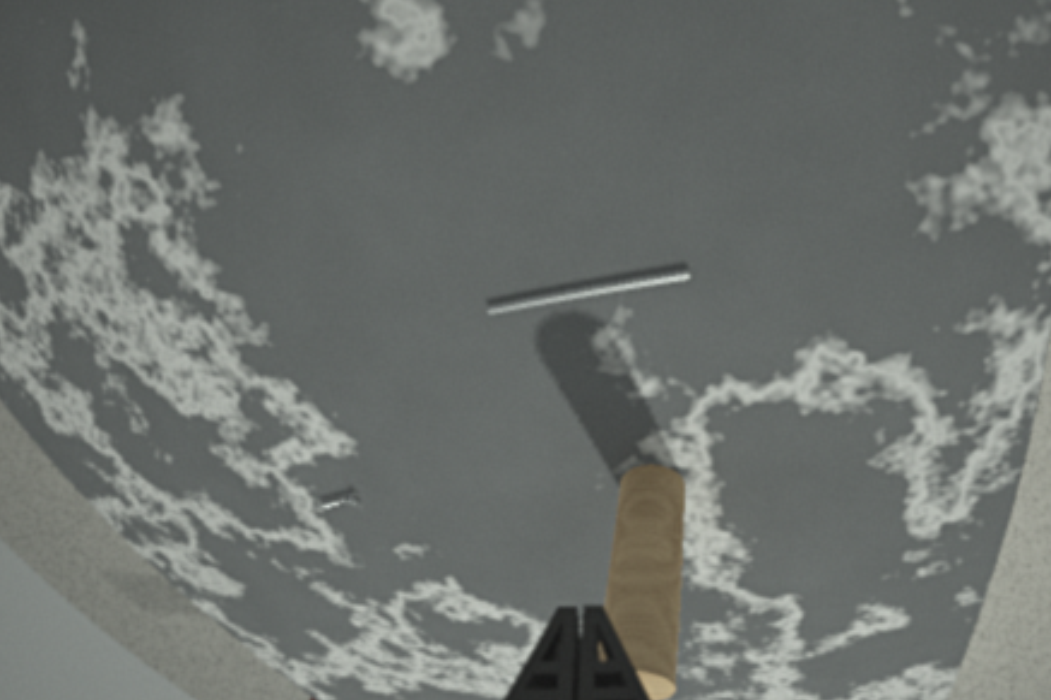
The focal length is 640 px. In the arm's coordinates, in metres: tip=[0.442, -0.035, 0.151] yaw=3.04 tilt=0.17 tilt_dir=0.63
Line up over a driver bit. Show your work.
Driver bit: at (590, 289)
Where the gripper would land: (633, 287)
Gap right in the image ≈ -0.012 m
Gap up in the image ≈ 0.001 m
Image right, in the arm's axes = (cos(yaw), sin(yaw)) = (cos(3.04), sin(3.04)) = (-0.995, 0.101)
Image up, in the arm's axes = (-sin(yaw), cos(yaw)) = (-0.101, -0.995)
Move = gap right · image right + gap up · image up = -0.012 · (-0.995, 0.101) + 0.001 · (-0.101, -0.995) = (0.012, -0.002) m
Target = tip + move = (0.442, -0.035) + (0.012, -0.002) = (0.454, -0.037) m
Distance to move = √(0.012² + (-0.002)²) = 0.012 m
Lined up already (within 0.02 m)? 0.012 < 0.02, so yes
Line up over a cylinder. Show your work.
Cylinder: at (648, 573)
Where the gripper would land: (633, 287)
Gap right in the image ≈ 0.006 m
Gap up in the image ≈ -0.074 m
Image right, in the arm's axes = (cos(yaw), sin(yaw)) = (cos(3.04), sin(3.04)) = (-0.995, 0.101)
Image up, in the arm's axes = (-sin(yaw), cos(yaw)) = (-0.101, -0.995)
Move = gap right · image right + gap up · image up = 0.006 · (-0.995, 0.101) + (-0.074) · (-0.101, -0.995) = (0.002, 0.074) m
Target = tip + move = (0.442, -0.035) + (0.002, 0.074) = (0.444, 0.039) m
Distance to move = √(0.002² + 0.074²) = 0.074 m
Lined up already (within 0.02 m)? 0.074 ≥ 0.02, so no
